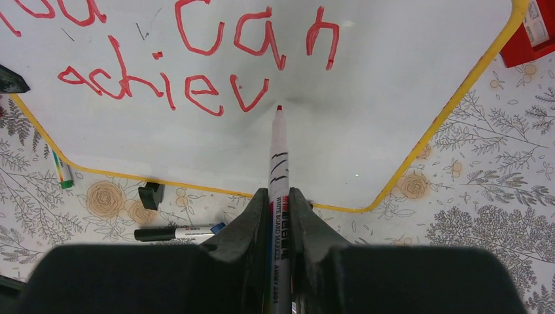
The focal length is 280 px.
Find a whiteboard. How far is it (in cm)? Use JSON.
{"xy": [363, 97], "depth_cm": 17.6}
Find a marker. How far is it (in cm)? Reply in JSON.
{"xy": [278, 294], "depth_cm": 9.5}
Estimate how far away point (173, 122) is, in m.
0.208
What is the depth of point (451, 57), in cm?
15.0
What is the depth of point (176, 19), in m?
0.148
